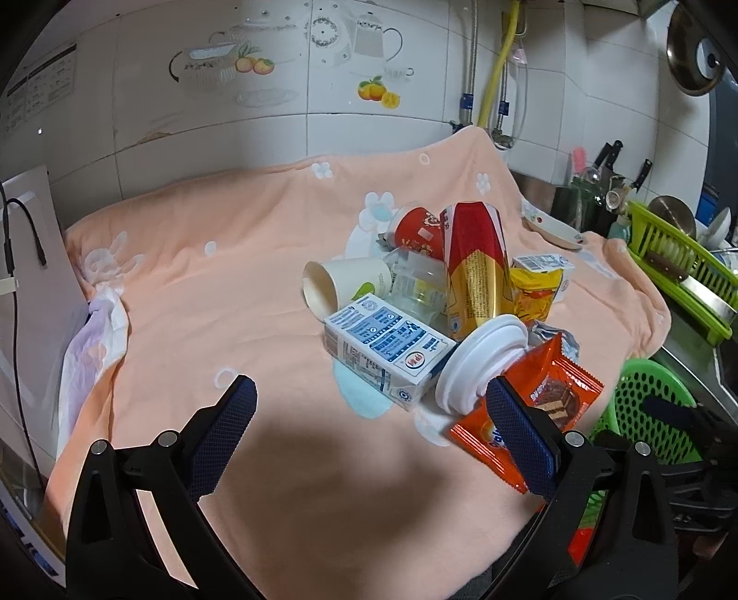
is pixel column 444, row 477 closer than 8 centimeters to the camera No
